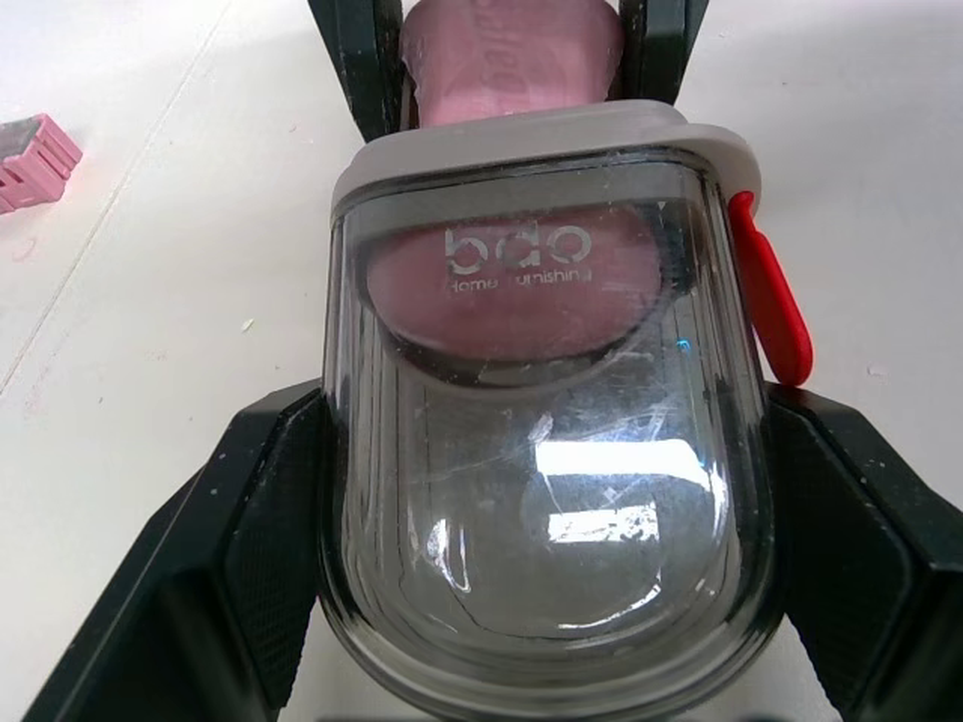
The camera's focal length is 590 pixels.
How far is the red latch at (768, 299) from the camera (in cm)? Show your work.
True size ≈ 3.1 cm
Endpoints: (730, 204), (803, 384)
Size in pixels = √((803 - 730)² + (384 - 204)²) = 194 px
Depth = focal length · true size / size in pixels = 590 · 3.1 / 194 = 9.4 cm
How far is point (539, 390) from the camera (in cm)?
8.3
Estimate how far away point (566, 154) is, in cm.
9.1
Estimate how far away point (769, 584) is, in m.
0.07
